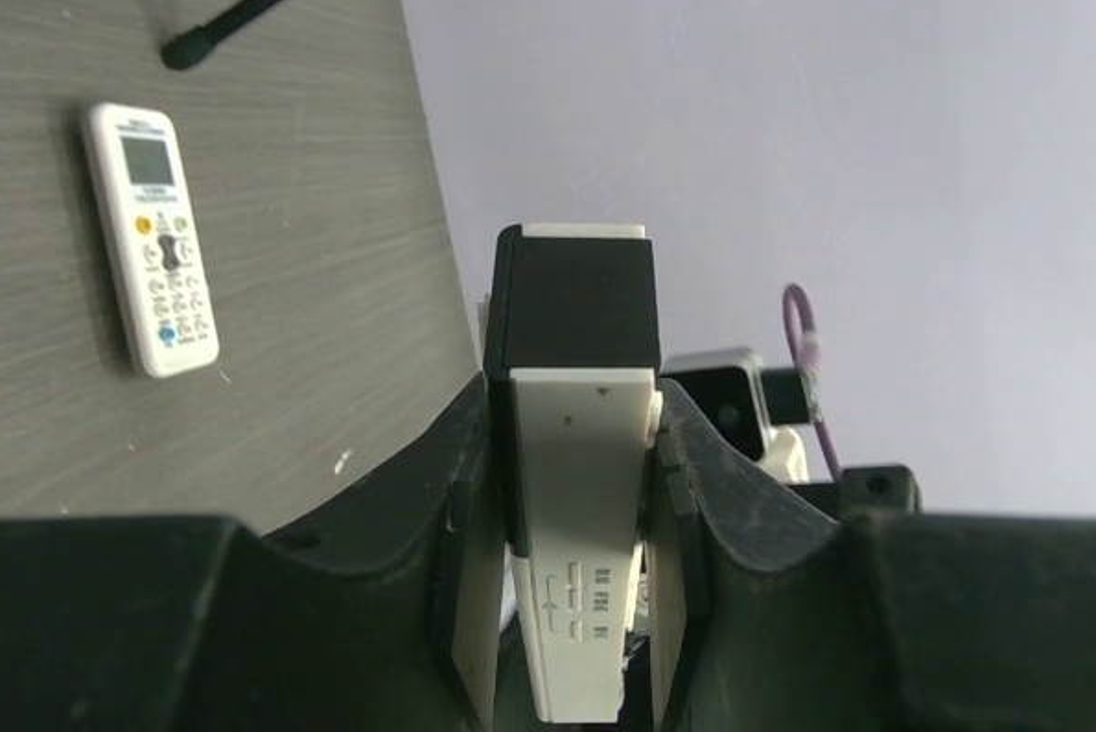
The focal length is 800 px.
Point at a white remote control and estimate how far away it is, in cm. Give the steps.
Pixel: (133, 142)
Edge pixels: (125, 105), (178, 372)
Span in the image = √((178 − 125)² + (372 − 105)²) = 272 px
True span ≈ 13.1 cm
Depth = focal length × true span / span in the image = 800 × 13.1 / 272 = 38.5 cm
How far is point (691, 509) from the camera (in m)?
0.083
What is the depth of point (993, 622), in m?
0.032
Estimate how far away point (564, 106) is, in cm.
79.8
